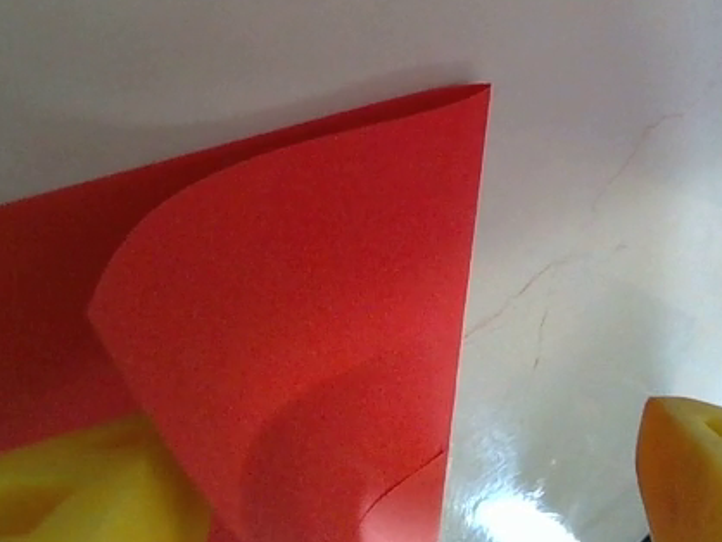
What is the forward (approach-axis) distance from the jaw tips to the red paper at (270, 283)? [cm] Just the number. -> 2.8
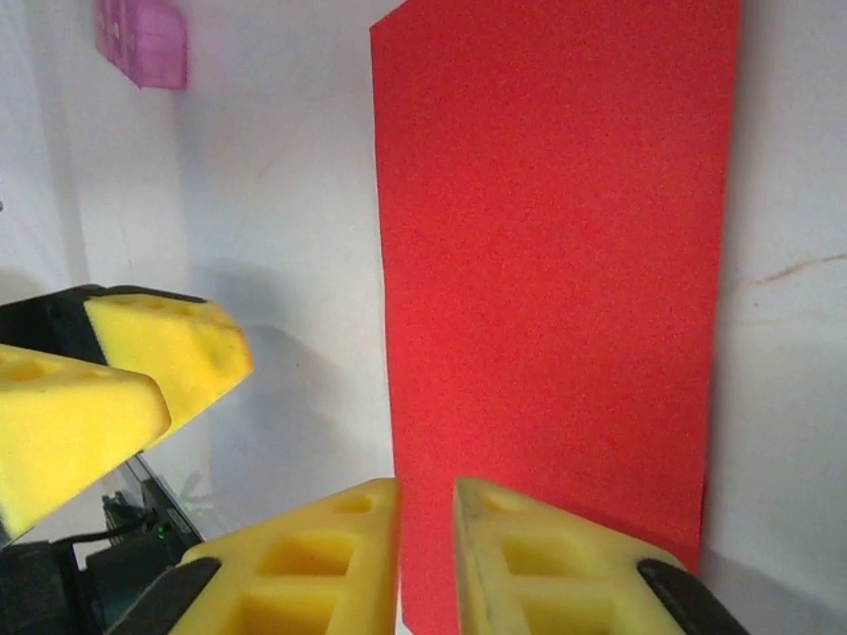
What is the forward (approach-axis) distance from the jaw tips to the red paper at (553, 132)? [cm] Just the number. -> 4.6
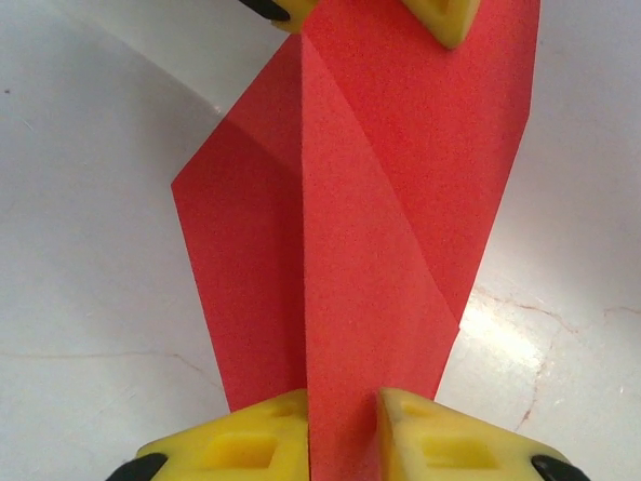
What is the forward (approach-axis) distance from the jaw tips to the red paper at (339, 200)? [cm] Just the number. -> 0.6
